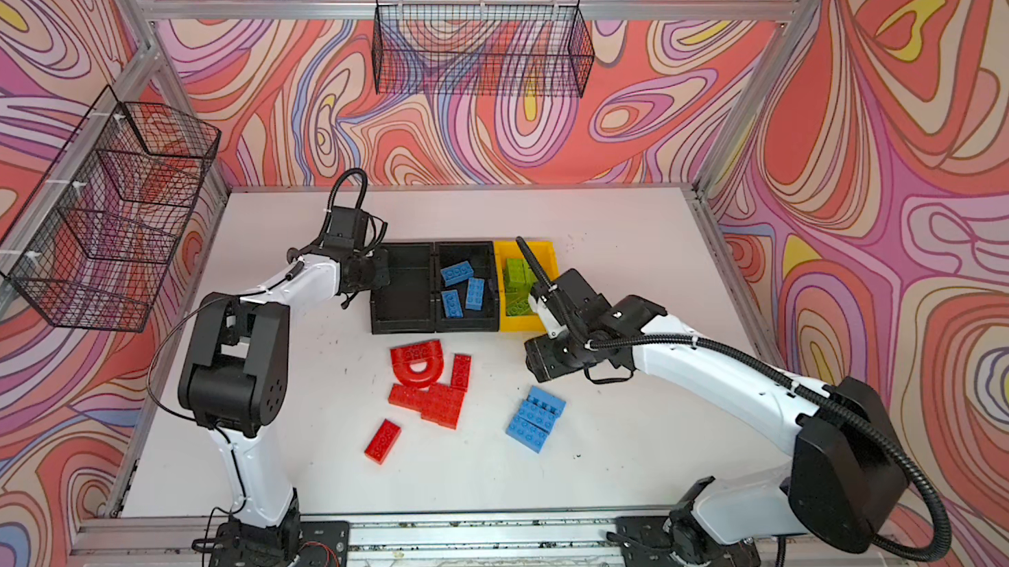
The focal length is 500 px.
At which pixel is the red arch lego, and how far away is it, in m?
(430, 352), 0.944 m
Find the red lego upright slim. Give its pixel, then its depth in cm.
(461, 369), 92.2 cm
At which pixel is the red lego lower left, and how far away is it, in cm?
(378, 449), 83.0 cm
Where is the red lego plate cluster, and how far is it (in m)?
(442, 404), 0.877 m
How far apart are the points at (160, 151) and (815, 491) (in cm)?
114.0
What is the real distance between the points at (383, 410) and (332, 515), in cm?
18.1
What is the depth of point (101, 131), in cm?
78.1
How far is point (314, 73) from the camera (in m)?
1.056
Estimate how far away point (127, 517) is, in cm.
78.3
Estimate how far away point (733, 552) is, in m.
0.738
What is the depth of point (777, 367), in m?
0.992
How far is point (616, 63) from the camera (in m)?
1.048
